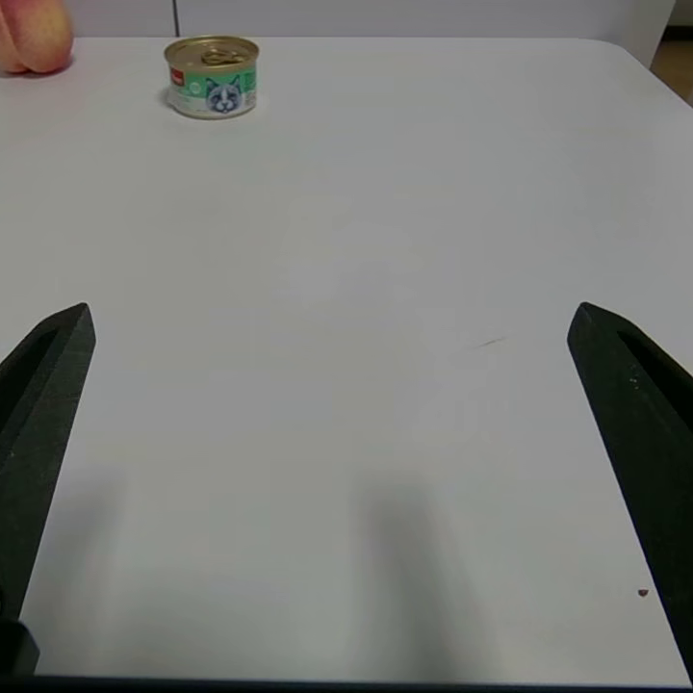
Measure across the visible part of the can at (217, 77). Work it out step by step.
Actual span ≈ 6.0 cm
Opposite edges: (170, 77), (256, 77)
Span in the image = 256 - 170 = 86 px
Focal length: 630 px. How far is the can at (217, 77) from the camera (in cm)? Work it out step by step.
Depth = focal length · actual span / span in the image = 630 · 6.0 / 86 = 44.0 cm
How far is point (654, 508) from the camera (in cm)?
8.9
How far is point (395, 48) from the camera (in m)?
0.552
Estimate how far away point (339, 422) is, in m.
0.242
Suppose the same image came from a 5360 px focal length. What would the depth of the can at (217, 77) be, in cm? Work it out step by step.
Depth = focal length · actual span / span in the image = 5360 · 6.0 / 86 = 374.0 cm
